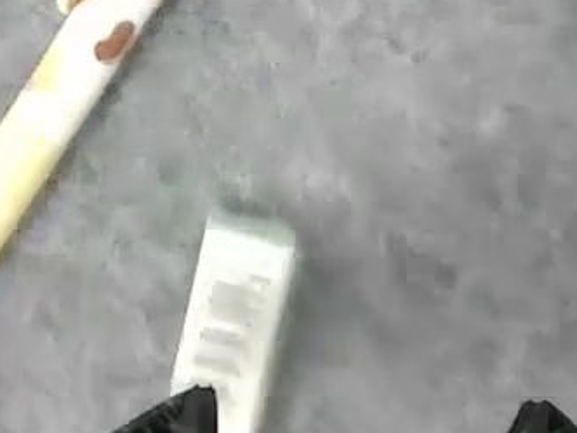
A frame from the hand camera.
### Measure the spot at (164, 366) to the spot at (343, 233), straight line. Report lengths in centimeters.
Roughly 4.4 cm

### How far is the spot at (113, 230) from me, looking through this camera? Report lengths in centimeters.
Roughly 14.7 cm

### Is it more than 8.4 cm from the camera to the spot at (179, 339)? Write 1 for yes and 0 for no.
1

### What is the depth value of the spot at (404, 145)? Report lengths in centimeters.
Roughly 14.8 cm

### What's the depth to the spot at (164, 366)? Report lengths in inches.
Roughly 6.0 in

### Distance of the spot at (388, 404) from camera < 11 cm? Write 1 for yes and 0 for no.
0

